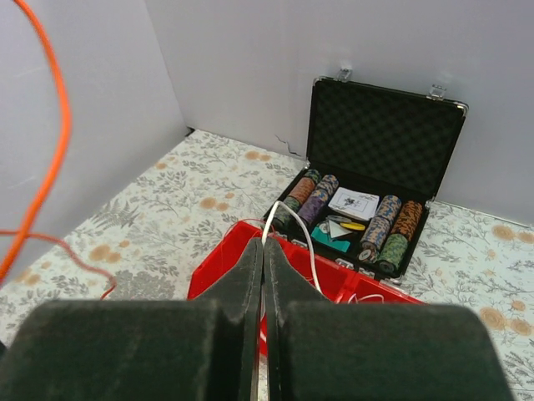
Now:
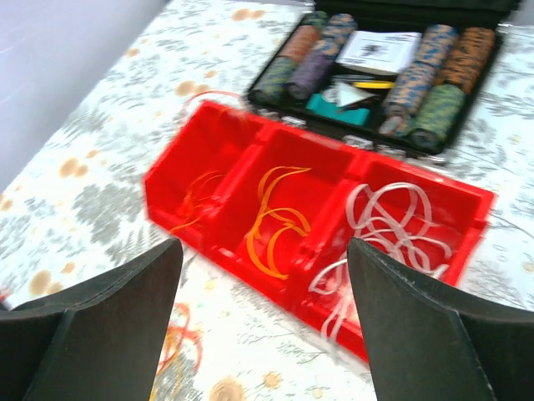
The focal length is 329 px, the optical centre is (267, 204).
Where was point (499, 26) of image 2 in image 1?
[426, 203]
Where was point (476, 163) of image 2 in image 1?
[416, 285]
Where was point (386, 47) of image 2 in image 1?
[358, 201]
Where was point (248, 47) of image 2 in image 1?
[258, 180]
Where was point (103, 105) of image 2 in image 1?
[134, 205]
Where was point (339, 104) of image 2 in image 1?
[330, 235]
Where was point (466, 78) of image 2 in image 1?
[408, 231]
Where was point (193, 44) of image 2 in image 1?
[214, 170]
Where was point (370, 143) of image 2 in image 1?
[352, 265]
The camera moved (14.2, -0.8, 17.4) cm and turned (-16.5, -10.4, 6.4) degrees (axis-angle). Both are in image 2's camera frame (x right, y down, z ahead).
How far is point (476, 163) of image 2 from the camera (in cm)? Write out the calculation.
Match in image 1: (416, 285)
Lens distortion: small
Without the rotation = (416, 285) rotated by (16.5, 10.4, -6.4) degrees = (495, 170)
Parallax in x = 495 - 476 = 19 px
Pixels from centre = 495 - 267 = 228 px
Depth = (focal length * move right - pixels from centre * move ahead) / parallax = (329 * 14.2 - 228 * 17.4) / 19 = (4671.8 - 3967.2) / 19 = 704.6 / 19 = 37.1 cm
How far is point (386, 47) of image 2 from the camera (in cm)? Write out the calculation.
Match in image 1: (358, 201)
Lens distortion: small
Without the rotation = (358, 201) rotated by (16.5, 10.4, -6.4) degrees = (427, 84)
Parallax in x = 427 - 386 = 41 px
Pixels from centre = 427 - 267 = 160 px
Depth = (focal length * move right - pixels from centre * move ahead) / parallax = (329 * 14.2 - 160 * 17.4) / 41 = (4671.8 - 2784) / 41 = 1887.8 / 41 = 46.0 cm
